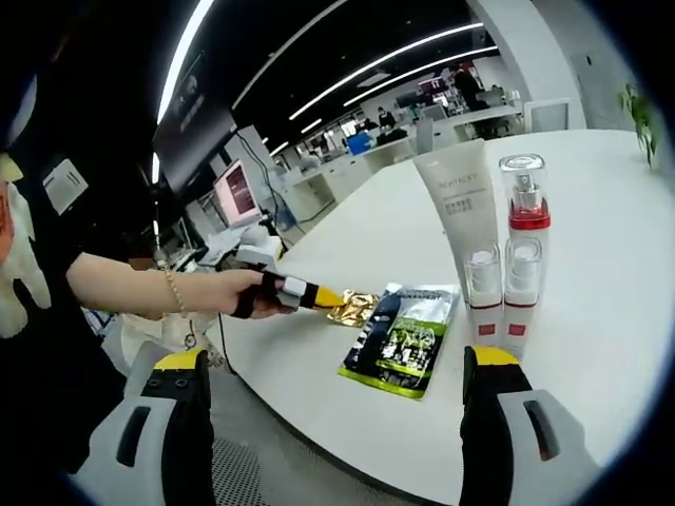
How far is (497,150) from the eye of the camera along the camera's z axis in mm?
622

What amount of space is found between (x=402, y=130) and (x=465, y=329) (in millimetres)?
2644

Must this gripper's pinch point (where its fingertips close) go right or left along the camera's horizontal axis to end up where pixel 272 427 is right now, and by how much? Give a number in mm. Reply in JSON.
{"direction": "left", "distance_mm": 92}

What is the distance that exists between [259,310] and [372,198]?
60.1cm

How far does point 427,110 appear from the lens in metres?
3.179

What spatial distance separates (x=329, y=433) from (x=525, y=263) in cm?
23.9

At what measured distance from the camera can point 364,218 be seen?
0.665 m

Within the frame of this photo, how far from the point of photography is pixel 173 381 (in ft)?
0.215

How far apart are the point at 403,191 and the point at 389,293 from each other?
0.485 meters

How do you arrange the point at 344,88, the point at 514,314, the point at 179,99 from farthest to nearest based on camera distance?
the point at 344,88, the point at 179,99, the point at 514,314

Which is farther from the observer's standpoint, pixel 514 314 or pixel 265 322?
pixel 265 322

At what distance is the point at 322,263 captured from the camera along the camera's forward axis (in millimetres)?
551

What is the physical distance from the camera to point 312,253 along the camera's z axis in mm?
635

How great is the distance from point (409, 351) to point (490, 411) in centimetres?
19.1

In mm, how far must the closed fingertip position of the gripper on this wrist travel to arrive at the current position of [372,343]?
154

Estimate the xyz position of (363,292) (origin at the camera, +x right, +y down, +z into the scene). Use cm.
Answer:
(4.8, 6.6, 37.0)

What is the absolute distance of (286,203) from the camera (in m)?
4.044

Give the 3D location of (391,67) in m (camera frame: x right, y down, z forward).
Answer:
(1.334, -4.357, 3.762)

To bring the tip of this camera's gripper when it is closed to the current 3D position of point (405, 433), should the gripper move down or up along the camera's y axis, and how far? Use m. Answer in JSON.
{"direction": "down", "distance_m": 0.111}

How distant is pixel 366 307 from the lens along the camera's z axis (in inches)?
12.99

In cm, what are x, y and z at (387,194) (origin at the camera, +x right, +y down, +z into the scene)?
(18.6, -20.8, 75.5)

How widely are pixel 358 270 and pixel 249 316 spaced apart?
22.3cm

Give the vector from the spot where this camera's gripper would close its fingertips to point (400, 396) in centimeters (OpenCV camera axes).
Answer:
(5.5, 9.1, 5.9)

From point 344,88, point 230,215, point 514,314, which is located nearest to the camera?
point 514,314

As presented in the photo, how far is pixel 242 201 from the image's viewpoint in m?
0.800

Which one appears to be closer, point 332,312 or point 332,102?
point 332,312

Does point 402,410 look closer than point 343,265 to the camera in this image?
Yes
